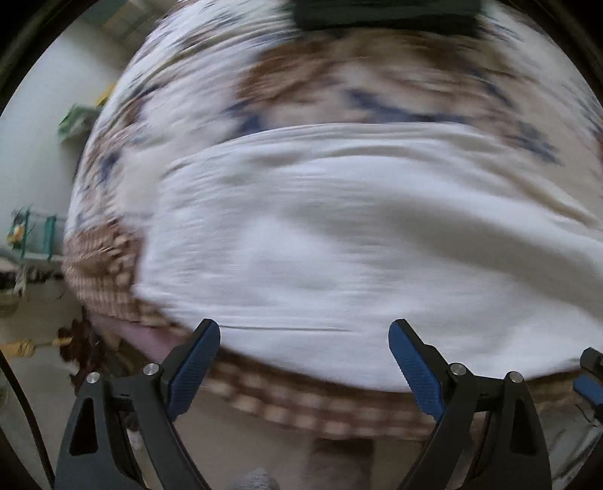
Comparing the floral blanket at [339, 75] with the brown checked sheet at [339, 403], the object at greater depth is the floral blanket.
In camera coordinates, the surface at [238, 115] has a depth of 248 mm.
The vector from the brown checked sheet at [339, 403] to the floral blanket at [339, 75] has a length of 347 mm.
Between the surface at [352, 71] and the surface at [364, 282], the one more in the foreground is the surface at [364, 282].
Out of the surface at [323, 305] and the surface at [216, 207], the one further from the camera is the surface at [216, 207].
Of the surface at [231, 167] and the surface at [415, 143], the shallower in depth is the surface at [415, 143].
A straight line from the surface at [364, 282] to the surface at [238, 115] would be 251 mm long.
